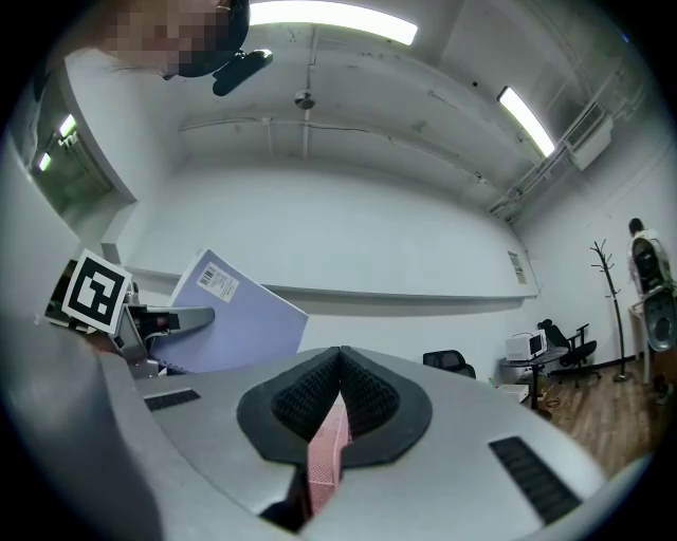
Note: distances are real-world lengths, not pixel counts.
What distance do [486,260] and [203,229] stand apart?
3.157m

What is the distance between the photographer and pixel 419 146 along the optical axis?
60.14 inches

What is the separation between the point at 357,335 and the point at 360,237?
32.16 inches

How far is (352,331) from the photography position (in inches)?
46.77

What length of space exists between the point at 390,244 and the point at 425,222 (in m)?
0.646

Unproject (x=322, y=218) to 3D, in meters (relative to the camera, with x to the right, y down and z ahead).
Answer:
(-0.157, -0.455, 1.372)

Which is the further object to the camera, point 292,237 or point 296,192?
point 296,192

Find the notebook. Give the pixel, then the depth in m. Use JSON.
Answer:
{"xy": [238, 323], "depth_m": 0.242}

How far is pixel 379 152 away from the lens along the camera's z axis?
5.444 ft

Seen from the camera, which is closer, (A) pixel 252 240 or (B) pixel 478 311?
(A) pixel 252 240

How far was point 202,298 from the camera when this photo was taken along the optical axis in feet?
0.638

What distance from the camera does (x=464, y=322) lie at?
4.675 ft

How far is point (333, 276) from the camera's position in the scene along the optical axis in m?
1.173

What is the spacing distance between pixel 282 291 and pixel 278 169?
1350 mm

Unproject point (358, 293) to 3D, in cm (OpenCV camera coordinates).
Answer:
(13.6, 17.7, 118.0)

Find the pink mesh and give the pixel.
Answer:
(328, 445)

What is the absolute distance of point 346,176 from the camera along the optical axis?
1.689m

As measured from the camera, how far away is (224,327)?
219 mm

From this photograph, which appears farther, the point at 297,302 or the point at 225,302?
the point at 297,302
